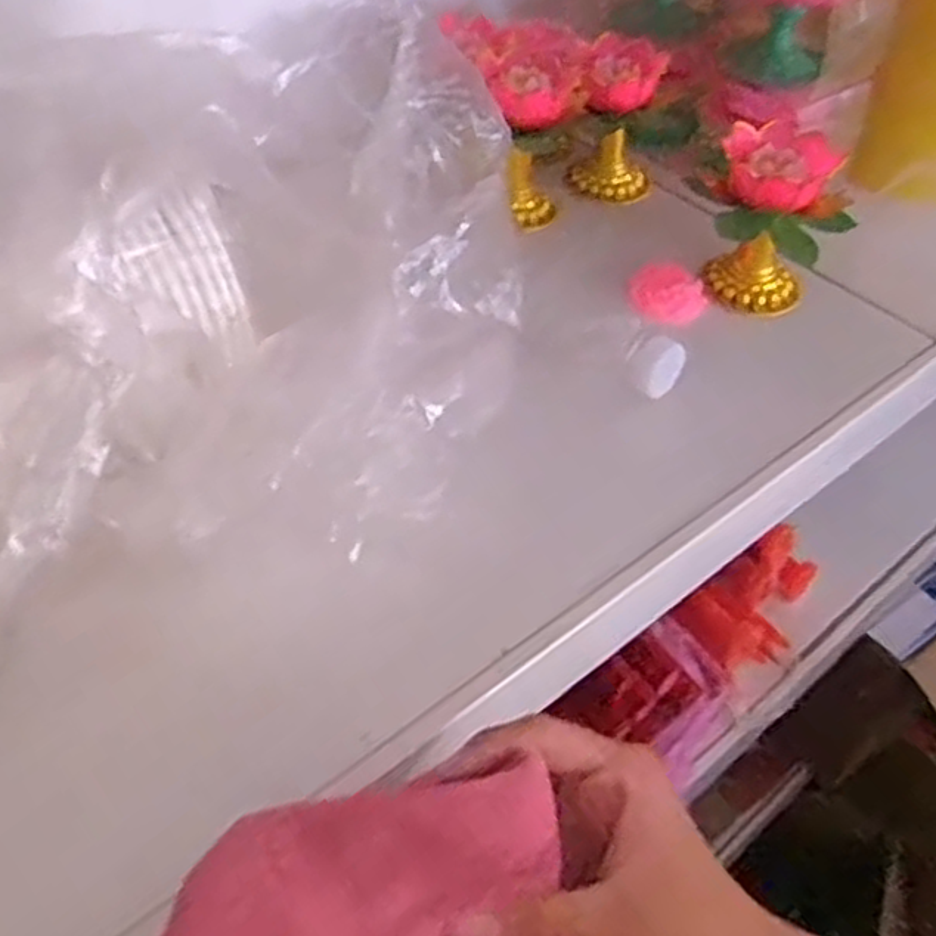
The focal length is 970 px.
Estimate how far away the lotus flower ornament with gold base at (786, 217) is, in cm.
60.7
